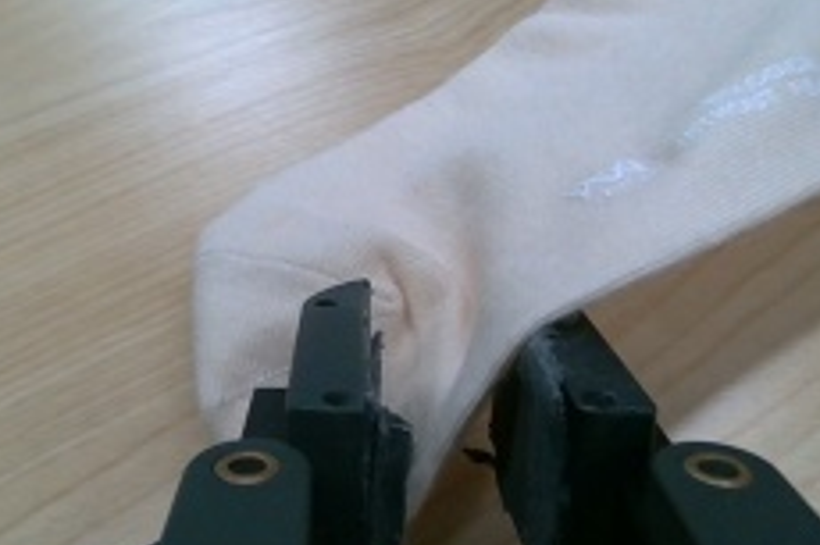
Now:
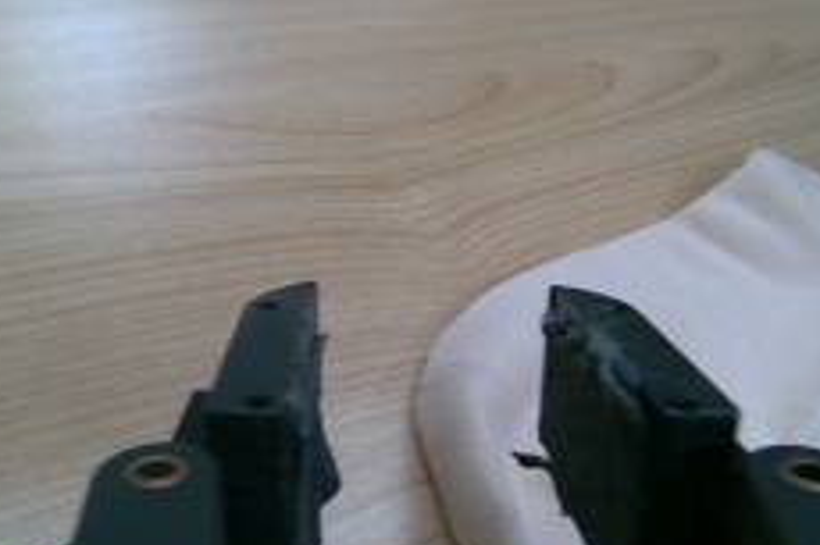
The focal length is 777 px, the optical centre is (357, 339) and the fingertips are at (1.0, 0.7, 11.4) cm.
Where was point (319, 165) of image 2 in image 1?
[348, 8]
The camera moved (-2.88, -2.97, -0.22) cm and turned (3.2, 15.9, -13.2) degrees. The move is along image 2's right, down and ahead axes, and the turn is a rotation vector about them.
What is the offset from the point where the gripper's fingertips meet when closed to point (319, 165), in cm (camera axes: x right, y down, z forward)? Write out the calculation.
In image 1: (348, 8)
Lens distortion: small
Corrected for the turn = (348, 8) rotated by (-3.2, -15.9, 13.2) degrees = (204, 31)
Parallax in y = 31 - 165 = -134 px
Pixels from centre = 31 - 339 = -308 px
Depth = (focal length * move down - pixels from centre * move ahead) / parallax = (777 * (-2.97) - (-308) * (-0.22)) / (-134) = (-2307.69 - 67.76) / (-134) = -2375.45 / (-134) = 17.7 cm
Right of the camera = (x - centre x) * depth / focal length = (319 - 357) * 17.7 / 777 = -0.9 cm
Down from the camera = (y - centre y) * depth / focal length = (165 - 339) * 17.7 / 777 = -4.0 cm
From the fingertips = (right, down, depth) - fingertips = (-0.9, -4.0, 17.7) - (1.0, 0.7, 11.4) = (-1.9, -4.7, 6.3) cm
Between the fingers? no
